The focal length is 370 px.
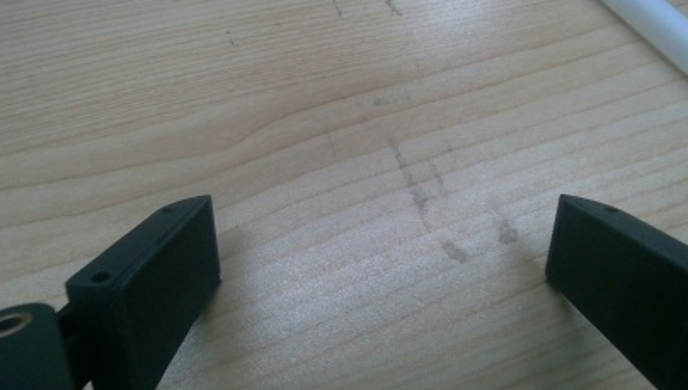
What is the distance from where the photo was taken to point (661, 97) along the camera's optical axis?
0.128 meters

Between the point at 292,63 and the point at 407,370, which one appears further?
the point at 292,63

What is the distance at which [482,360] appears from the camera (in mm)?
95

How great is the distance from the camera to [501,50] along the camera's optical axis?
0.136 m

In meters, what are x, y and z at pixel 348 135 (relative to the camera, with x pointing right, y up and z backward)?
(0.001, 0.020, -0.121)

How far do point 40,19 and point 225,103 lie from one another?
8.8 centimetres

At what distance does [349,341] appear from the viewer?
9.7 cm

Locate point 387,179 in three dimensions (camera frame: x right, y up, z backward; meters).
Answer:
(0.013, 0.005, -0.115)

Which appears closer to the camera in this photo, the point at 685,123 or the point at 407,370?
the point at 407,370

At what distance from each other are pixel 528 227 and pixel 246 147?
9.0cm

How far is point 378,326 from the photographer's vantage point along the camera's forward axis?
0.321 feet

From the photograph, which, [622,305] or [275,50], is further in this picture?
[275,50]

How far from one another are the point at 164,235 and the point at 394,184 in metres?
0.068

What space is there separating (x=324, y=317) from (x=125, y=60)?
0.117 m

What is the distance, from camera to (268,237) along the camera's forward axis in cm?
10.8

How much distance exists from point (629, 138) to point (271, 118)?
0.391 feet

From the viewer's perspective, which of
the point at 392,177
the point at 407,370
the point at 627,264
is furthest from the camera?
the point at 392,177

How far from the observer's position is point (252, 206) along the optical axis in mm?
112

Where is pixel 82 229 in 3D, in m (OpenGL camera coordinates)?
(-0.078, -0.010, -0.109)

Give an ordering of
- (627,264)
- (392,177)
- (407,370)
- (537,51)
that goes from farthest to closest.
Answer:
(537,51), (392,177), (407,370), (627,264)

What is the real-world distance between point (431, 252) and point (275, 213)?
4.7cm

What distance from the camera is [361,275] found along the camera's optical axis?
0.103 meters

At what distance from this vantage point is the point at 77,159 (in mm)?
118
